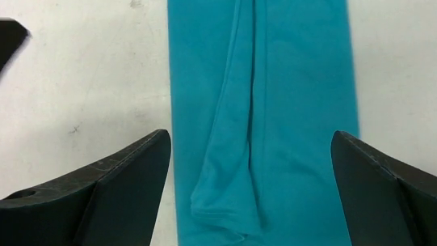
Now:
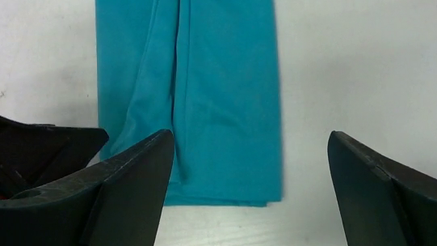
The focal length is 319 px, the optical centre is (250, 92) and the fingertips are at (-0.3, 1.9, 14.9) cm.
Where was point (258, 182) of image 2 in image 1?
[340, 236]
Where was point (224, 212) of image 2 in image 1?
out of view
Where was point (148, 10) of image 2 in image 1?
[223, 51]
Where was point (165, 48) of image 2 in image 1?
[242, 92]
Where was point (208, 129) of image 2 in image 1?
[287, 177]
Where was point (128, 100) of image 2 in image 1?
[205, 145]
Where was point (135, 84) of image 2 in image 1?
[212, 128]
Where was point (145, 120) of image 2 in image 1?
[224, 166]
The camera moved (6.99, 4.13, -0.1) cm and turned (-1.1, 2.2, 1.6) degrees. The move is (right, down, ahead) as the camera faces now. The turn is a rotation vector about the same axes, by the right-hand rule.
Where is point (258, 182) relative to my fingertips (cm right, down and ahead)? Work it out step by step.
In image 1: (340, 236)
Lens distortion: small
Without the rotation = (340, 236) rotated by (1.1, -2.2, -1.6) degrees = (330, 225)
Disparity in x = 330 - 258 = 72 px
Pixels from centre = 330 - 250 = 80 px
Depth = (focal length · move right - pixels from centre · move ahead) / disparity = (319 · 6.99 - 80 · (-0.1)) / 72 = (2229.81 - (-8)) / 72 = 2237.81 / 72 = 31.1 cm
Right of the camera = (x - centre x) · depth / focal length = (258 - 250) · 31.1 / 319 = 0.8 cm
Down from the camera = (y - centre y) · depth / focal length = (182 - 92) · 31.1 / 319 = 8.8 cm
Offset = (right, down, depth) - fingertips = (0.8, 8.8, 31.1) - (-0.3, 1.9, 14.9) = (1.1, 6.9, 16.2) cm
If I closed now, would that point be between the fingertips? no
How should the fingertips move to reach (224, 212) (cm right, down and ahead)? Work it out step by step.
In image 1: out of view, so can't triangulate
Depth ≈ 31.4 cm
Right of the camera = (x - centre x) · depth / focal length = (224 - 250) · 31.4 / 319 = -2.6 cm
Down from the camera = (y - centre y) · depth / focal length = (212 - 92) · 31.4 / 319 = 11.8 cm
Offset = (right, down, depth) - fingertips = (-2.6, 11.8, 31.4) - (-0.3, 1.9, 14.9) = (-2.3, 9.9, 16.5) cm
If I closed now, would that point be between the fingertips? no
